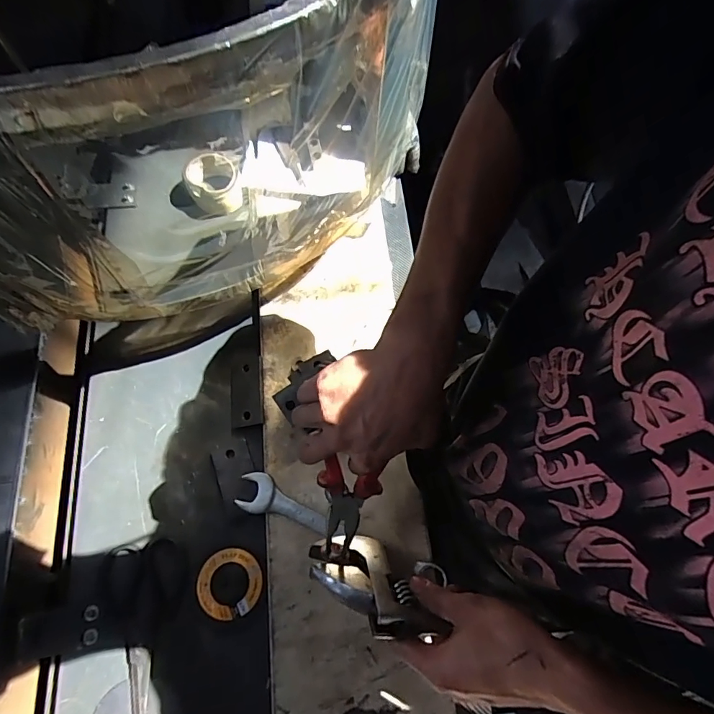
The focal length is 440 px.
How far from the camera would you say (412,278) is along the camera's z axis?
1.080 ft

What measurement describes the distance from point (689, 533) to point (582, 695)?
0.14 meters

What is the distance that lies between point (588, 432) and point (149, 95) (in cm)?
37.8

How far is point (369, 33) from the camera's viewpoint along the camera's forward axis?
0.40m

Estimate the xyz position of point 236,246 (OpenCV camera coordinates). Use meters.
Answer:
(-0.137, -0.126, 0.495)

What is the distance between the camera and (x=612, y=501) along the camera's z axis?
0.890 ft

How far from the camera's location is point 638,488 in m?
0.26

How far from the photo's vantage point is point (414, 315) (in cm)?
31.3

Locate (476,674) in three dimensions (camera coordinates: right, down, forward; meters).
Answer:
(0.086, 0.229, 0.313)

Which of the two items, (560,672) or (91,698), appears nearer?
(560,672)

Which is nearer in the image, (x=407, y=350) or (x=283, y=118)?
(x=407, y=350)

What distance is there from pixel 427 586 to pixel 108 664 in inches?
16.63

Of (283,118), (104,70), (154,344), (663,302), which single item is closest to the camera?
(663,302)

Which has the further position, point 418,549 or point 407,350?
point 418,549

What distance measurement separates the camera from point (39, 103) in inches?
11.04

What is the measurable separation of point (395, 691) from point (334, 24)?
2.190 feet

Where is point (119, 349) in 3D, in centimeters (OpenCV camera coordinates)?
(-35.4, -1.1, 64.9)

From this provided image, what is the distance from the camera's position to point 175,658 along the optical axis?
20.44 inches

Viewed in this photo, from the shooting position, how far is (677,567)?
235 mm

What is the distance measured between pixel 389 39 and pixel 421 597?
0.51 meters

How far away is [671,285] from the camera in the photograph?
0.729 ft

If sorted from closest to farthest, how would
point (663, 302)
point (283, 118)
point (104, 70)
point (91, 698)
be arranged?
point (663, 302)
point (104, 70)
point (283, 118)
point (91, 698)

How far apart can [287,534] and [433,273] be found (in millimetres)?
401
